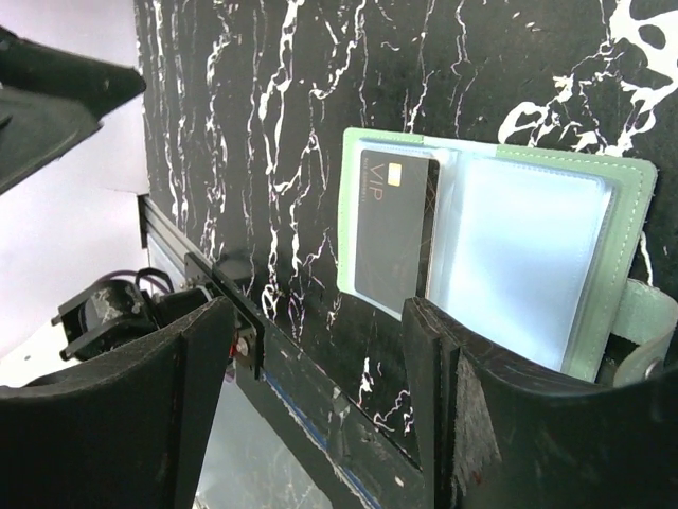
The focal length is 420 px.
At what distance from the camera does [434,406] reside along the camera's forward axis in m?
0.106

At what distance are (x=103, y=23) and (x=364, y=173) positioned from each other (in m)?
0.517

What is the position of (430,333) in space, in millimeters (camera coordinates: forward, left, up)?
(109, -24, -20)

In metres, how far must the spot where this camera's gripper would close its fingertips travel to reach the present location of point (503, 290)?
0.084

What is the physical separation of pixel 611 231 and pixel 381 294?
0.124m

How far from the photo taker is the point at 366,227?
240 millimetres

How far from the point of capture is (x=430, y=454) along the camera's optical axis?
0.110 m

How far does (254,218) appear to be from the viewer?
1.227ft

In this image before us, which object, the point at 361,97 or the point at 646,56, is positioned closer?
the point at 646,56

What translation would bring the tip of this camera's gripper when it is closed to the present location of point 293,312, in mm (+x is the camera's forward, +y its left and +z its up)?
(199, 30, -28)

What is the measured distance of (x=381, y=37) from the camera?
0.219 metres

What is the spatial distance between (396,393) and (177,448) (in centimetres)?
19.0

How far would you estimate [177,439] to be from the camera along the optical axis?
91 mm

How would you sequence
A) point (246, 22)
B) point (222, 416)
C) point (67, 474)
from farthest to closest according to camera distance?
point (222, 416) > point (246, 22) > point (67, 474)

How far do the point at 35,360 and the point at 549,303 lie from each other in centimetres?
41.8

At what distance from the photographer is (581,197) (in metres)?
0.149

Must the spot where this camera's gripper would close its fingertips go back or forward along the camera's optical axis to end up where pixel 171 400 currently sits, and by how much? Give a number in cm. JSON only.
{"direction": "back", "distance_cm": 6.2}

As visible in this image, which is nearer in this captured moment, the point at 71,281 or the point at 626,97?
the point at 626,97

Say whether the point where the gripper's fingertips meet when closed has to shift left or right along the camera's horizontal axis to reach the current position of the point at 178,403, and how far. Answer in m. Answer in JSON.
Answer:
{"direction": "left", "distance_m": 0.028}

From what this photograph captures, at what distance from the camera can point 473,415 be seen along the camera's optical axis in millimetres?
80

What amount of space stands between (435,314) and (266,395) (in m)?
0.344

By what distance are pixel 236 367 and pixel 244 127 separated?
271 millimetres

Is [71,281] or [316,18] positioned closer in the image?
[316,18]

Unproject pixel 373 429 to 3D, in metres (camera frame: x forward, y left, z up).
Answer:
(0.291, -0.024, -0.120)

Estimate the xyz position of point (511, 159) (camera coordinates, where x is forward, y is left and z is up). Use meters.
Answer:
(0.169, -0.070, 0.040)

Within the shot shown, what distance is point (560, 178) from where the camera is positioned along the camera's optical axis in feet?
0.505

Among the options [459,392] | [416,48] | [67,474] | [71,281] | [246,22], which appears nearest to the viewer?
[67,474]
